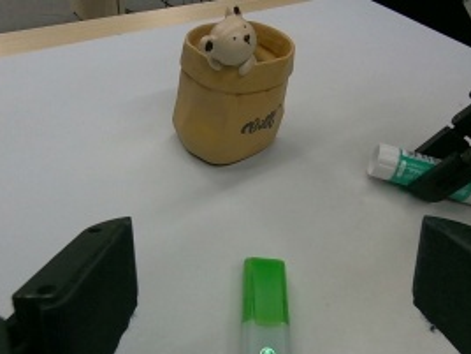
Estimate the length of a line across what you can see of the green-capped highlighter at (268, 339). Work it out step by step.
Physical size ~ 2.1 cm
Edges: (243, 339), (287, 339)
Apparent size = 287 - 243 = 44 px
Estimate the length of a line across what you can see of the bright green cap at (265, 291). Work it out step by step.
Physical size ~ 2.2 cm
Edges: (243, 291), (285, 291)
Apparent size = 285 - 243 = 42 px
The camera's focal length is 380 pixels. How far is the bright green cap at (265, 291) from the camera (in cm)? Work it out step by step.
Distance from the camera = focal length * physical size / apparent size = 380 * 2.2 / 42 = 19.9 cm
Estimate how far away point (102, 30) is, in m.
0.455
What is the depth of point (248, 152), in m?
0.283
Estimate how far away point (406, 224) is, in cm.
26.8
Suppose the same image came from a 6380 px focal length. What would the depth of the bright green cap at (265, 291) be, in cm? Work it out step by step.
Distance from the camera = focal length * physical size / apparent size = 6380 * 2.2 / 42 = 334.2 cm
